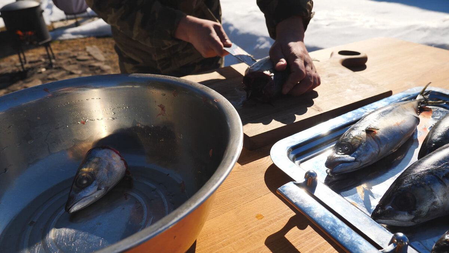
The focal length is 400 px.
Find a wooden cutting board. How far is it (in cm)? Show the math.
Pixel: (301, 107)
Edge pixels: (184, 78), (390, 90)
Size in the image = √((390 - 184)² + (90 - 78)²) = 206 px
Physical size ≈ 41.8 cm
Depth = focal length · physical size / size in the image = 400 · 41.8 / 206 = 81.2 cm
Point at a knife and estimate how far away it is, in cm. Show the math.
Pixel: (241, 54)
Edge pixels: (225, 47), (254, 63)
Size in the image = √((254 - 225)² + (63 - 47)²) = 33 px
Physical size ≈ 7.2 cm
Depth = focal length · physical size / size in the image = 400 · 7.2 / 33 = 87.3 cm
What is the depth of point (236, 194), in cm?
59.8
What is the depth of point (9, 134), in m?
0.585
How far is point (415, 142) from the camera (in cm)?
65.3
